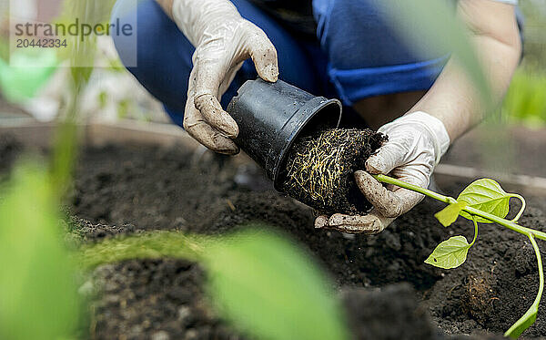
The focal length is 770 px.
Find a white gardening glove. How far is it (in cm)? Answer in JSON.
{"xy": [399, 164], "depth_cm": 77.2}
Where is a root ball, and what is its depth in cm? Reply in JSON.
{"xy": [330, 169], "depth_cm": 71.6}
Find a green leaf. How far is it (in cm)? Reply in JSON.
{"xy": [485, 199], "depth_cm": 65.4}
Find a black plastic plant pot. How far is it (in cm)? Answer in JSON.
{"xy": [278, 120], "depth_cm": 72.5}
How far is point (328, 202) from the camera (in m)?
0.728
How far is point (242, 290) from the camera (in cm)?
36.3
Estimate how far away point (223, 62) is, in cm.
81.2
